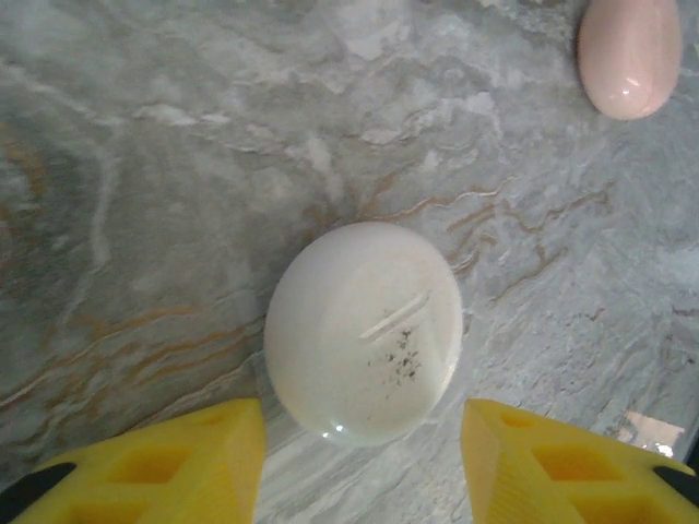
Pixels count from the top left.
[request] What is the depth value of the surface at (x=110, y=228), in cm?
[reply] Depth: 8cm.
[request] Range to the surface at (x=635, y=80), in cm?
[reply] Its depth is about 15cm.
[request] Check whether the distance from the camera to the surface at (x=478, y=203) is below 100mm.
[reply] No.
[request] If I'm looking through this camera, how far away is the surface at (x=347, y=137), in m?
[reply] Approximately 0.10m.
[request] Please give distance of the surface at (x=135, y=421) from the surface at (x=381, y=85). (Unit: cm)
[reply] Best guess: 9cm.
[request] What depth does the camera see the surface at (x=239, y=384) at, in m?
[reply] Approximately 0.09m.
